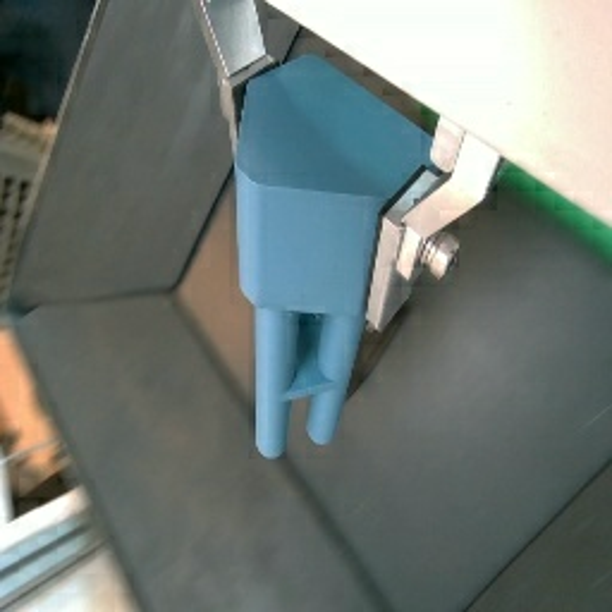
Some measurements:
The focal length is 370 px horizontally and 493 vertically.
the spot at pixel (115, 450) observed depth - 19.0in
the spot at pixel (596, 302) to the spot at pixel (115, 450) straight line - 21.9in
the spot at pixel (355, 586) depth - 17.5in
the spot at pixel (120, 311) rearward offset from the spot at pixel (206, 527) - 4.5in
